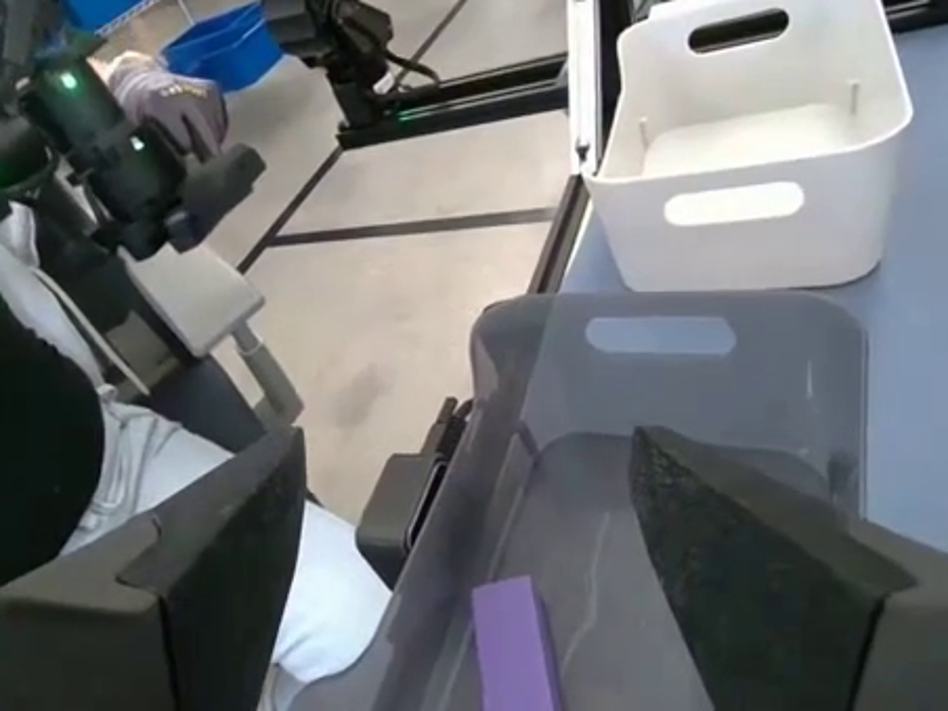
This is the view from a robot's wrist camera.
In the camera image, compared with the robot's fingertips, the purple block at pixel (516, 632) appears lower.
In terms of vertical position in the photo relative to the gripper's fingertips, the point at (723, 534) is further down.
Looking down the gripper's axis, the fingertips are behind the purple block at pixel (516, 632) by 10.3 centimetres.
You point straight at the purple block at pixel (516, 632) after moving 3.4 centimetres to the right and 13.7 centimetres down.
